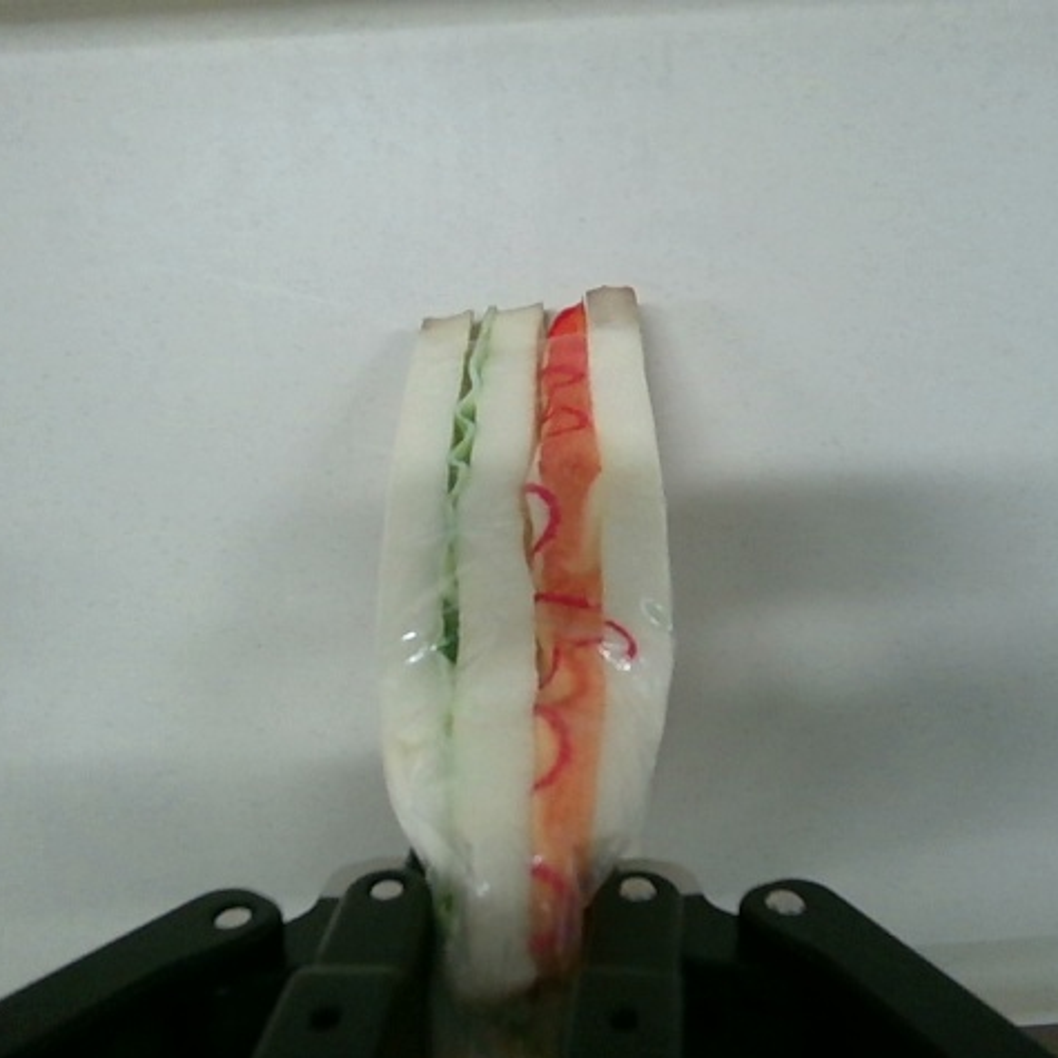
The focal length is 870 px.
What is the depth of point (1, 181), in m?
0.193
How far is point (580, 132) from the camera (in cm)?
19.4
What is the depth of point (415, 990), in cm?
10.3
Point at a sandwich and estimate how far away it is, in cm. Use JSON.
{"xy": [524, 647], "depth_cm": 13.1}
